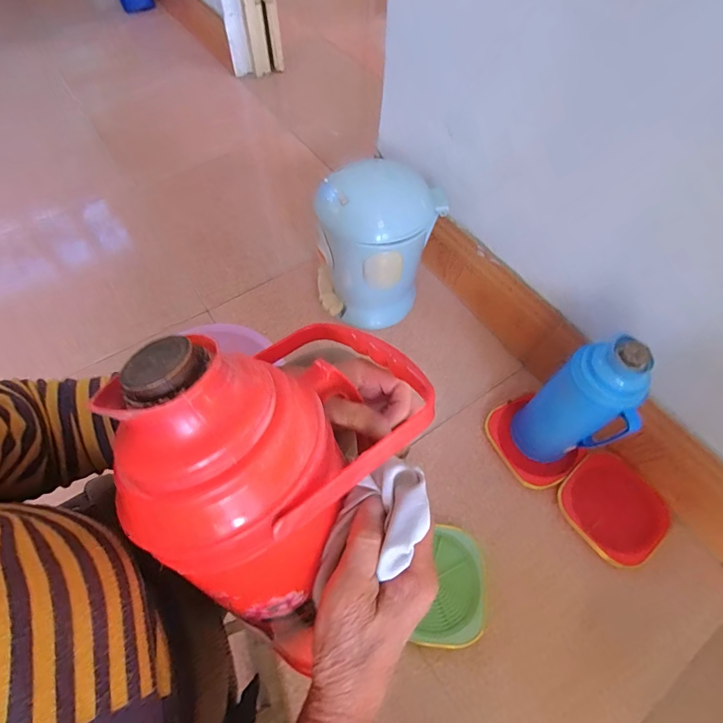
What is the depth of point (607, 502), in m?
0.819
